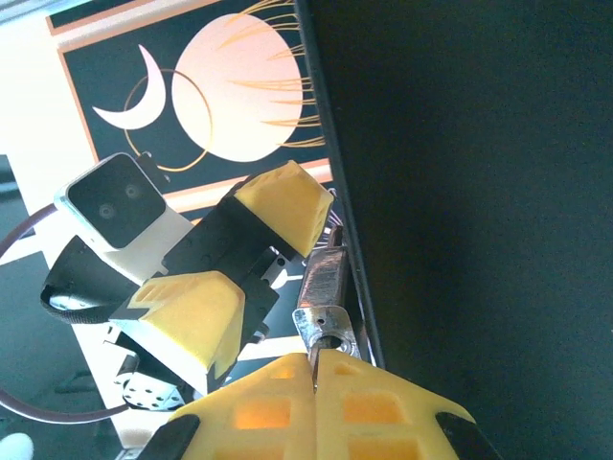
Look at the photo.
What distance is there between the key at (314, 366) and the spot at (275, 129) in inches? Roughly is fine. 26
Range to the key at (314, 366) in inches? Roughly is fine. 3
What's the range from the camera to the spot at (216, 30) in inches? Roughly is fine. 26
Could you figure out which of the spot at (95, 298) and the spot at (57, 202) is farther away? spot at (95, 298)
Are the camera and the spot at (80, 170) separated by more than 45 in? Reply YES or NO. NO
I'd like the distance from the camera to the spot at (275, 129). Report lengths in inches. Roughly is fine. 28
What's the camera depth reading for the spot at (320, 298) in inches? Roughly is fine. 4
